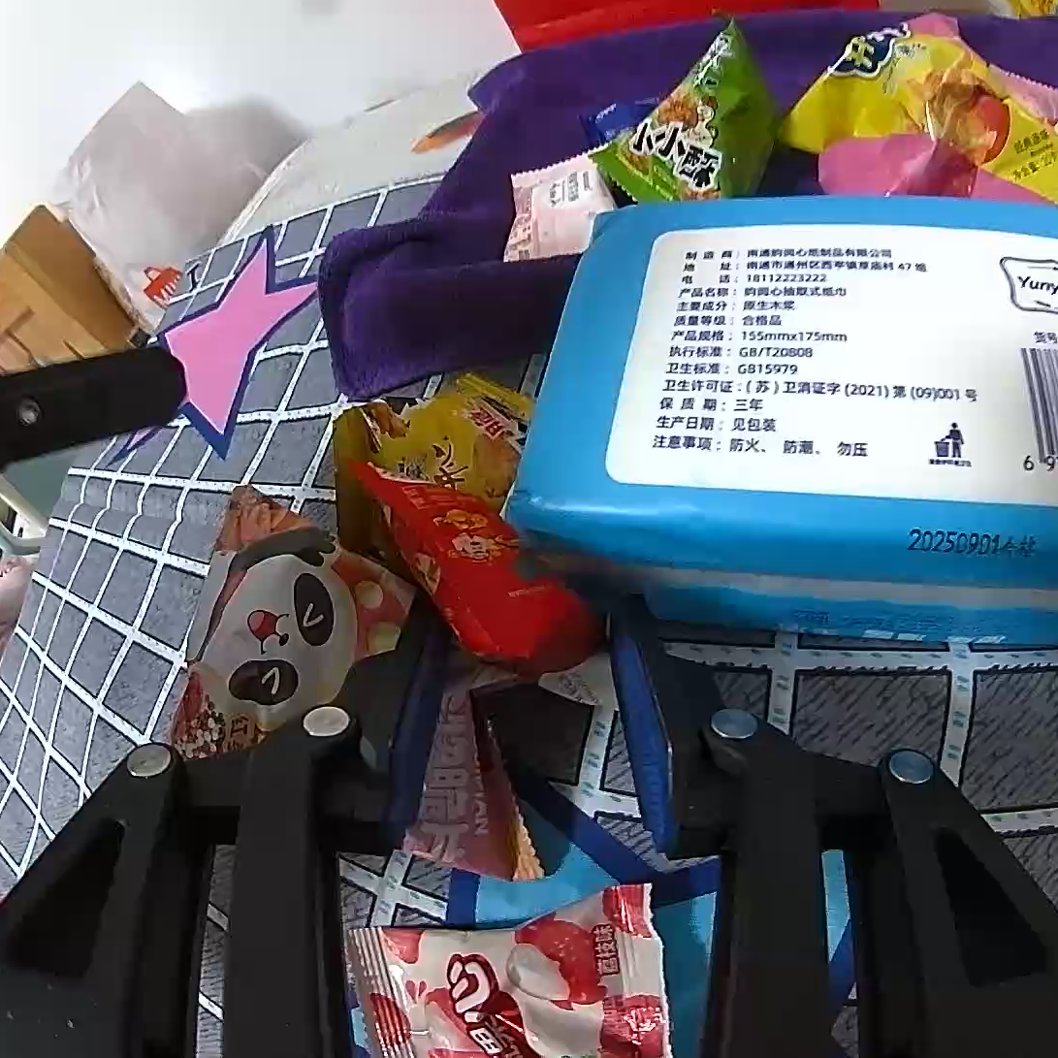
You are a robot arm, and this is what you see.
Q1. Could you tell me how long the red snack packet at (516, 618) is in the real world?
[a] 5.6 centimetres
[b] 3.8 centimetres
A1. [a] 5.6 centimetres

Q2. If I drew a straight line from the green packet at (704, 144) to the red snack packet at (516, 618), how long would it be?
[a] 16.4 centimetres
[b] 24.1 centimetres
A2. [a] 16.4 centimetres

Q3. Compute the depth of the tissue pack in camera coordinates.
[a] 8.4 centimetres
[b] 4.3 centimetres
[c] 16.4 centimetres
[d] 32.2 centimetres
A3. [a] 8.4 centimetres

